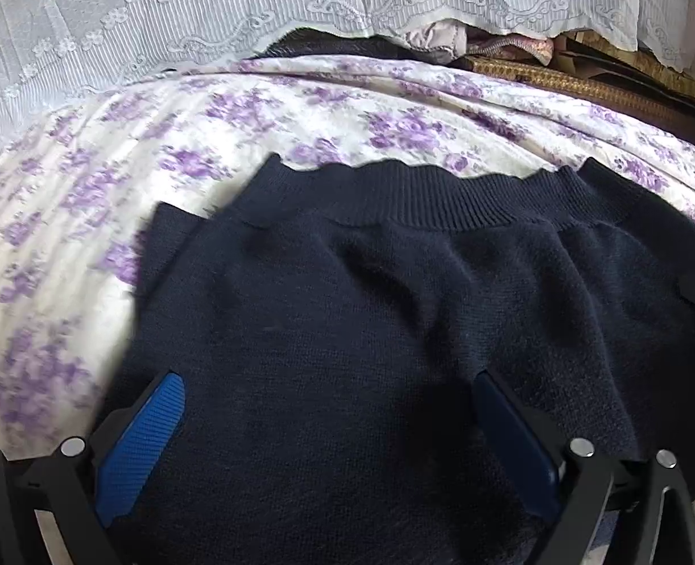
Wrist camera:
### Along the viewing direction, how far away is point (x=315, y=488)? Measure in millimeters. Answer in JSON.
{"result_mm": 95}

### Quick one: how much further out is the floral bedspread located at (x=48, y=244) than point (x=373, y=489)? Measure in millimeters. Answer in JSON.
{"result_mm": 78}

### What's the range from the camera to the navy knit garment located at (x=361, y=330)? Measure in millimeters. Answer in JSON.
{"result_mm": 132}

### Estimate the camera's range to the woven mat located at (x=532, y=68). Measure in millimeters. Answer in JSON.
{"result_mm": 409}

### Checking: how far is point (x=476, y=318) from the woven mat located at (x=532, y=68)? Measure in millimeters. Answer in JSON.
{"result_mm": 506}

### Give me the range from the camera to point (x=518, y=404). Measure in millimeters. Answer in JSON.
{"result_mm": 90}

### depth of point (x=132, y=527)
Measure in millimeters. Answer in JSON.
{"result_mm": 76}

